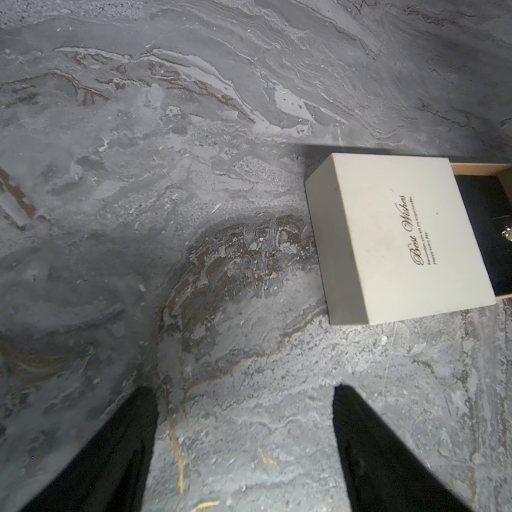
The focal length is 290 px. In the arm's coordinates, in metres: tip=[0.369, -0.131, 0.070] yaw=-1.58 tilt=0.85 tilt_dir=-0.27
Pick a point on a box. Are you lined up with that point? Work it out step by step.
Box: pixel (404, 263)
Spot straight below the gripper: (214, 385)
Offset right in the picture ≈ 0.097 m
Offset up in the picture ≈ 0.059 m
Picture right, in the arm's axes = (cos(yaw), sin(yaw)) = (cos(-1.58), sin(-1.58)) = (-0.009, -1.000)
Picture up, in the arm's axes = (-sin(yaw), cos(yaw)) = (1.000, -0.009)
Move = offset right * picture right + offset up * picture up = 0.097 * (-0.009, -1.000) + 0.059 * (1.000, -0.009) = (0.058, -0.098) m
Target = tip + move = (0.369, -0.131) + (0.058, -0.098) = (0.427, -0.229) m
Length of the move = sqrt(0.058^2 + (-0.098)^2) = 0.114 m
Lined up (within 0.02 m)? 0.114 >= 0.02, so no
